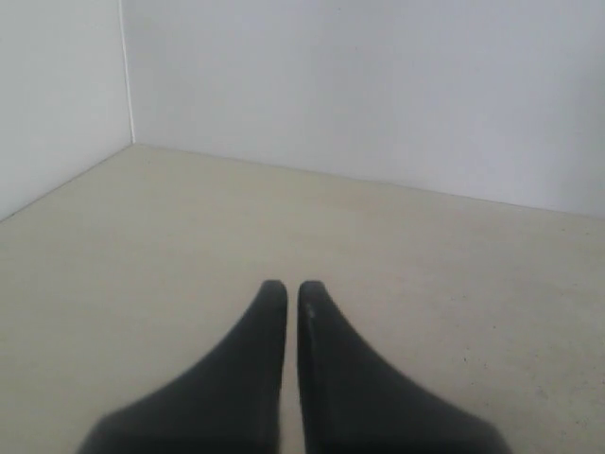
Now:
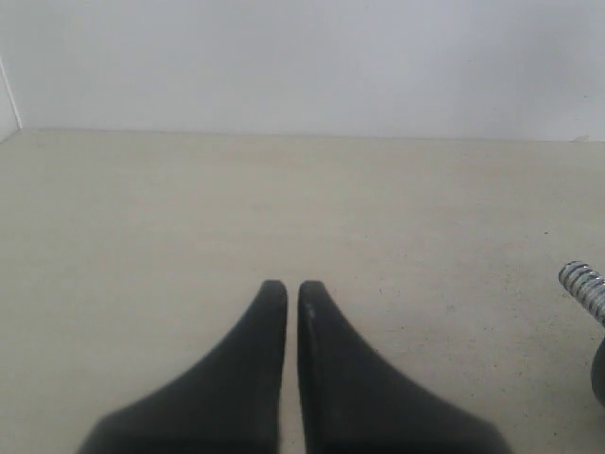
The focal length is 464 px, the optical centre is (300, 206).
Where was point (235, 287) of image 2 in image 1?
hidden
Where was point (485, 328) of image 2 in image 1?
[578, 422]
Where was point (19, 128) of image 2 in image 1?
[132, 142]
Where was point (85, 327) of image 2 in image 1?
[173, 341]
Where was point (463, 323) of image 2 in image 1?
[554, 412]
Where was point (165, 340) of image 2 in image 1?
hidden
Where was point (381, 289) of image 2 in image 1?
[465, 359]
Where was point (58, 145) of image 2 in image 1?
[163, 162]
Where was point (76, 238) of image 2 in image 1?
[171, 253]
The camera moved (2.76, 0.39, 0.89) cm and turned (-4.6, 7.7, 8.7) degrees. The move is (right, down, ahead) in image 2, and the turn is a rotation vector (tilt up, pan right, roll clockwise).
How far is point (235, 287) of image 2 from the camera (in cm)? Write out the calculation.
Match in image 1: hidden, so can't triangulate
Depth by eye ≈ 39.2 cm
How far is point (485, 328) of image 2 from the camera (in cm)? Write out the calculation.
Match in image 1: (578, 422)
Lens distortion: small
Corrected for the turn = (578, 422) rotated by (4.6, -7.7, -8.7) degrees = (516, 330)
Shift in x = 516 - 485 = 31 px
Pixels from centre = 516 - 300 = 216 px
Depth = (focal length * move right - pixels from centre * move ahead) / shift = (464 * 2.76 - 216 * 0.89) / 31 = (1280.64 - 192.24) / 31 = 1088.4 / 31 = 35.1 cm
